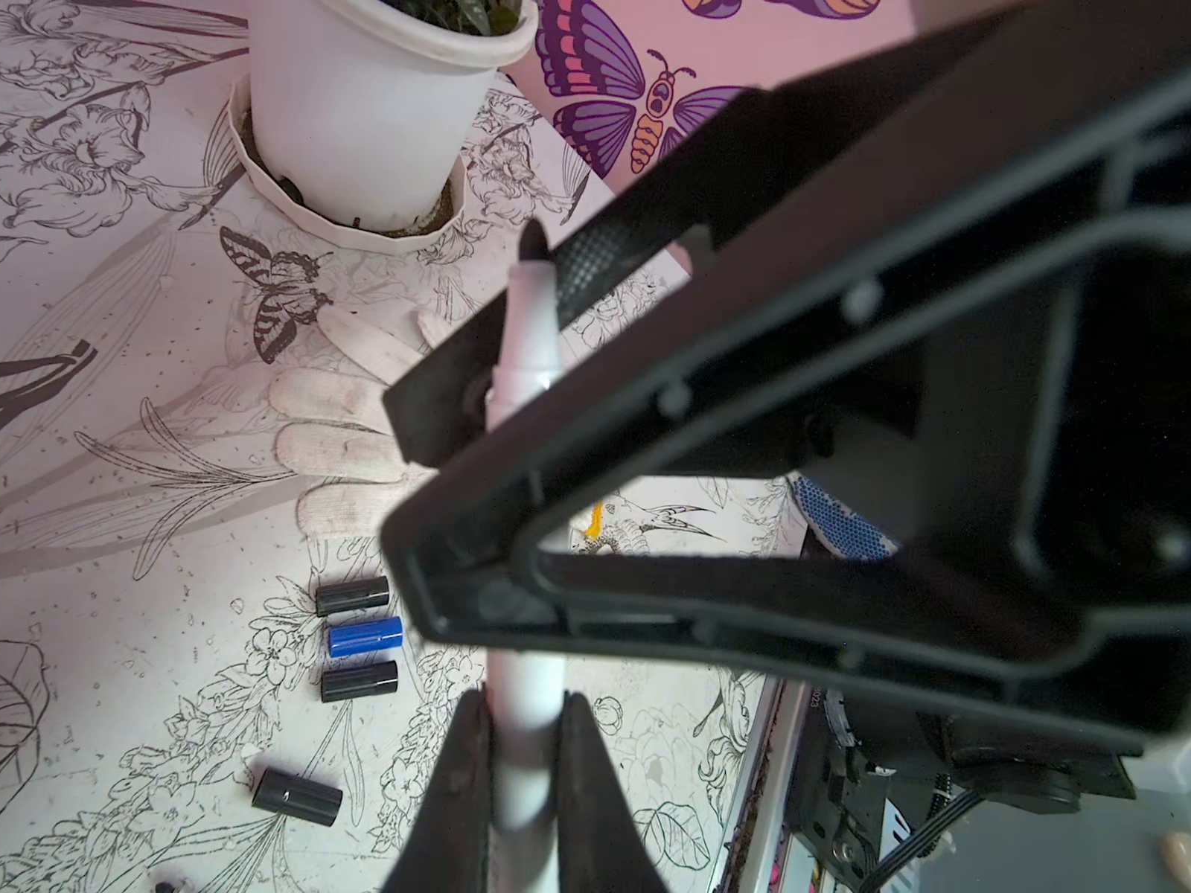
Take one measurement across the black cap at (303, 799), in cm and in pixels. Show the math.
Actual span ≈ 3.4 cm
Endpoints: (257, 786), (338, 809)
Span in the image = √((338 - 257)² + (809 - 786)²) = 84 px
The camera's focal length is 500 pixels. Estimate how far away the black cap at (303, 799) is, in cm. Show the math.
Distance = focal length · actual span / span in the image = 500 · 3.4 / 84 = 20.2 cm
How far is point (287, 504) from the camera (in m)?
0.261
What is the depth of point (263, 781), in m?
0.206
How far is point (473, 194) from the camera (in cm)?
42.3
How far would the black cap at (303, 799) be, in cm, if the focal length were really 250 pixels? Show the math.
Distance = focal length · actual span / span in the image = 250 · 3.4 / 84 = 10.1 cm
